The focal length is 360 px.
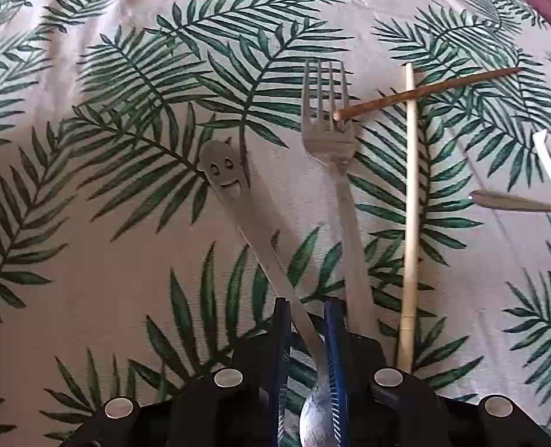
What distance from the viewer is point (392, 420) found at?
0.069 m

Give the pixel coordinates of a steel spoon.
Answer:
(317, 435)

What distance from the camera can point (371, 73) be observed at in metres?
0.202

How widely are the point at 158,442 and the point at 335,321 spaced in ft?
0.207

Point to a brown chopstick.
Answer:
(431, 90)

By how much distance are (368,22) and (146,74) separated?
0.165 meters

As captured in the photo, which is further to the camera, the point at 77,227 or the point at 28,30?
the point at 28,30

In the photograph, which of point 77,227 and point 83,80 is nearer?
point 77,227

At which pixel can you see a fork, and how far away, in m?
[335,151], 0.171 m

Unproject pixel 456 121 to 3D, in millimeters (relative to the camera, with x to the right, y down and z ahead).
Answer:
(109, -63, 191)

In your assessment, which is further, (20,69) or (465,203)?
(20,69)

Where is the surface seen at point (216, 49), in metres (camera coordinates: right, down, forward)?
(-0.038, -0.107, 0.200)

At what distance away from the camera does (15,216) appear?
5.62 inches

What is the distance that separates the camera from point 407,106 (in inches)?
7.40

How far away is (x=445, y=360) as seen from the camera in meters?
0.129

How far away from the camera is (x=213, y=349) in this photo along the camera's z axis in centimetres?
12.7

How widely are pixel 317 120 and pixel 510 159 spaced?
123mm

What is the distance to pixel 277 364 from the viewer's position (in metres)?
0.087

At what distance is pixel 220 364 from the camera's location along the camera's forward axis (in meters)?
0.125

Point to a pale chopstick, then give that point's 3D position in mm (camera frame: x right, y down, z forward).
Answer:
(410, 209), at (62, -6, 156)

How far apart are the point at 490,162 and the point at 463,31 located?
154 mm
